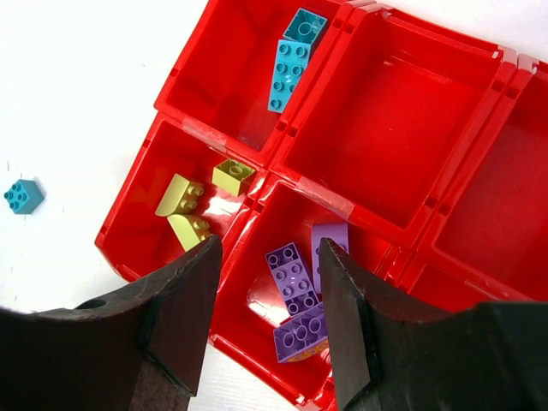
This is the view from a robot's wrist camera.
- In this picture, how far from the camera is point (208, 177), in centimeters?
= 36.3
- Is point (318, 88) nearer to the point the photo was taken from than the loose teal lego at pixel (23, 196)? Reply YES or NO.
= YES
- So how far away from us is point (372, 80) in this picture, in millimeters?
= 319
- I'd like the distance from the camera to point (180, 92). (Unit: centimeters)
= 30.0
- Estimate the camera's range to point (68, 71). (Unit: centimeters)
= 42.7
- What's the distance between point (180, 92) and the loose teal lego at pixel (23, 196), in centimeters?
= 26.8
